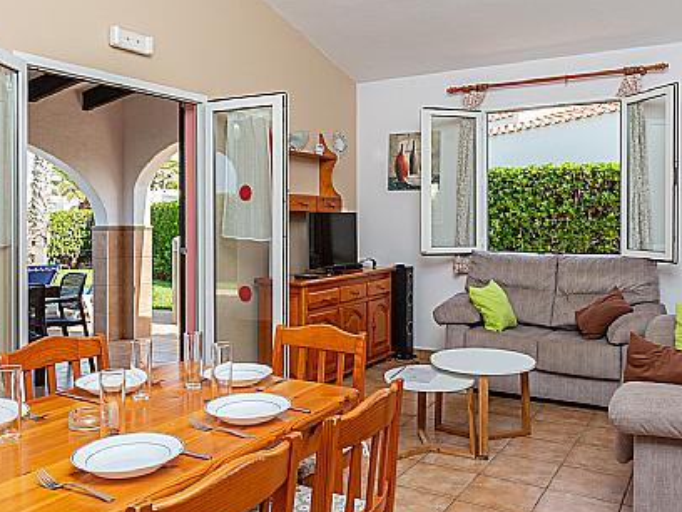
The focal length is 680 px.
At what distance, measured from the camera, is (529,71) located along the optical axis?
19.2 feet

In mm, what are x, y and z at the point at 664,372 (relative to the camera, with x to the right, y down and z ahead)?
(1480, 531, 3044)

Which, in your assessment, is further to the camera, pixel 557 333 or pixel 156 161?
pixel 156 161

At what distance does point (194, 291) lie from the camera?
492cm

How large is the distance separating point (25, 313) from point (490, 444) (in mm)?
2657

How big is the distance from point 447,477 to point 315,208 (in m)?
2.97

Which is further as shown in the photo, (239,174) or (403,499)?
(239,174)

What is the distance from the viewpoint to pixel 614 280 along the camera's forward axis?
514cm

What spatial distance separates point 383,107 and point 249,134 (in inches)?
84.6

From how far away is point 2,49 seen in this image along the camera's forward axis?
351 centimetres

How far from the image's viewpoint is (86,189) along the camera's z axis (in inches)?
301

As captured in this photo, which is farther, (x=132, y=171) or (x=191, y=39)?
(x=132, y=171)

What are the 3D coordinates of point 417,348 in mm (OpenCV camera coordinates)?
(737, 892, 6532)

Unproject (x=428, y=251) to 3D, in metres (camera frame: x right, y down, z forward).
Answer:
(0.78, -0.04, 6.00)

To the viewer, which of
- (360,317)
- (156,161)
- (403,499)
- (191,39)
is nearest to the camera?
(403,499)

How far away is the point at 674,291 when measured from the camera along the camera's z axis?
5.27 metres

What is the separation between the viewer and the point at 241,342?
5.02 meters

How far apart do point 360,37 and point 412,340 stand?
275cm

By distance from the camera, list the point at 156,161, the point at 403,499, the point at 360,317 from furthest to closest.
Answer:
the point at 156,161
the point at 360,317
the point at 403,499

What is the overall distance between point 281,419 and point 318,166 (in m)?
4.44

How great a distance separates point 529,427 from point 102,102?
221 inches

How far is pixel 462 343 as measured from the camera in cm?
516

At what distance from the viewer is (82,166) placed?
7.48 meters
